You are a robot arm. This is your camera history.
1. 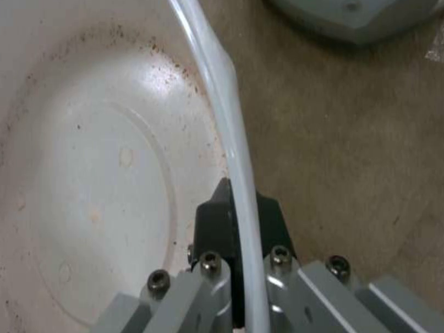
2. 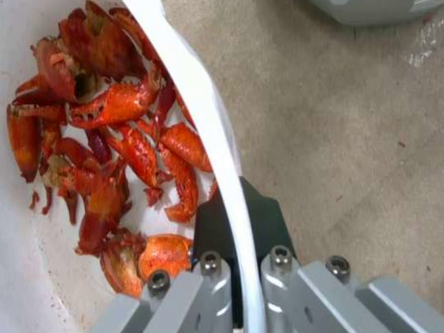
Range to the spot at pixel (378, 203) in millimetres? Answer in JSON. {"value_mm": 688}
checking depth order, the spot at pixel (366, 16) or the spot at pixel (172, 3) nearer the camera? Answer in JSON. {"value": "spot at pixel (366, 16)"}
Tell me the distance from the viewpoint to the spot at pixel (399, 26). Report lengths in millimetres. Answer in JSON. {"value_mm": 673}
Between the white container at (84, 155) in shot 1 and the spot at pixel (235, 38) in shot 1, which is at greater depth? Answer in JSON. {"value": "spot at pixel (235, 38) in shot 1"}
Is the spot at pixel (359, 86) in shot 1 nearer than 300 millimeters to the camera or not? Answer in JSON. {"value": false}
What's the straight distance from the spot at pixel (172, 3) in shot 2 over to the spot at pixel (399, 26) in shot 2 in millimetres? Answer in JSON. {"value_mm": 654}
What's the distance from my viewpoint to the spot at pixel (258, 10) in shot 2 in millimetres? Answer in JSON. {"value_mm": 802}
